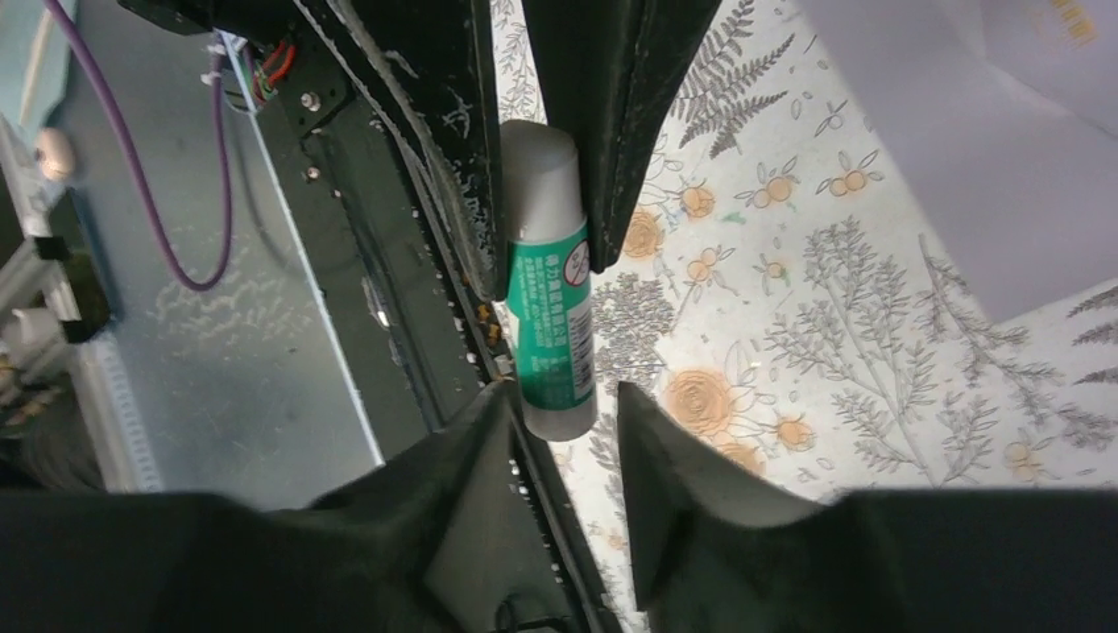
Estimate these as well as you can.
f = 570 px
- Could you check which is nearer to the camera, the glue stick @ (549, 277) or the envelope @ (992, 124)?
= glue stick
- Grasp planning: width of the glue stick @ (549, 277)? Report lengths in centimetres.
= 1.7
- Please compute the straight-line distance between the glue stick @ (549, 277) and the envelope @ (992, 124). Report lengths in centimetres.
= 26.0
